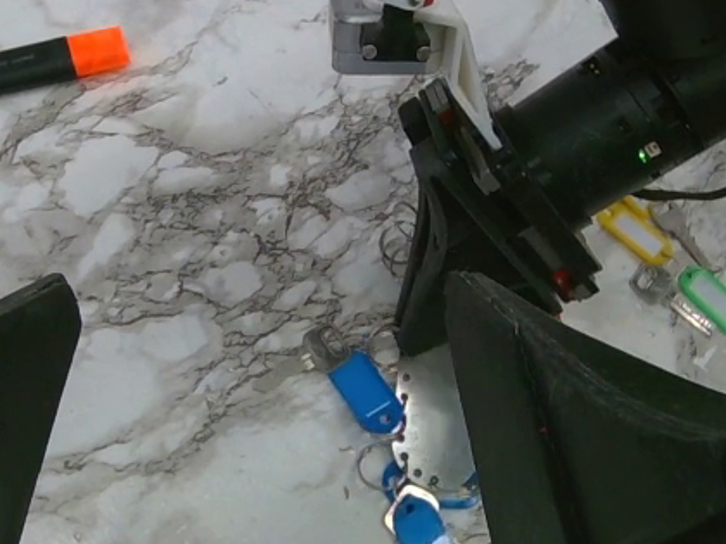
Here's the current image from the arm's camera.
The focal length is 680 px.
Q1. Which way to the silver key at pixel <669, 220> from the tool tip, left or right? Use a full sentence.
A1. Relative to my fingers, the silver key at pixel <669, 220> is on my right.

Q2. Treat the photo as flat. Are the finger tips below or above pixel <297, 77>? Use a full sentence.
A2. The finger tips appear below pixel <297, 77> in the photo.

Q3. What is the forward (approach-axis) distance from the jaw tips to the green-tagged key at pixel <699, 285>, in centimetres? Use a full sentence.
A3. Looking down the gripper's axis, the fingertips are behind the green-tagged key at pixel <699, 285> by 13.3 cm.

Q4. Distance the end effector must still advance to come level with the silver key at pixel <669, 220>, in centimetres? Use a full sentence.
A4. The forward distance from the fingertips along the gripper's pointing direction to the silver key at pixel <669, 220> is 17.6 cm.

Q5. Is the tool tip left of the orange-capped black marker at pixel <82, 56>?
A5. nope

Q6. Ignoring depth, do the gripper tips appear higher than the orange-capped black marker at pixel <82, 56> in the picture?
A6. Nope.

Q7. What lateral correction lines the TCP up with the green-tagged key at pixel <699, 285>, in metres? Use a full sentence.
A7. The left/right displacement of the green-tagged key at pixel <699, 285> relative to the tool tip is 0.247 m right.

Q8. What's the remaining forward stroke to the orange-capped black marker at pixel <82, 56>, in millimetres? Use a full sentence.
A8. The approach-axis offset between the TCP and the orange-capped black marker at pixel <82, 56> is 236 mm.

